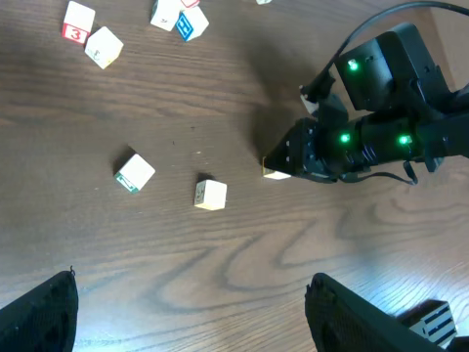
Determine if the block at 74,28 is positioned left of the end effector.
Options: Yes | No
Yes
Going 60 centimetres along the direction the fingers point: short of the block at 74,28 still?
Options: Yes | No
No
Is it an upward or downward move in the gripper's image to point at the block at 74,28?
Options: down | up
up
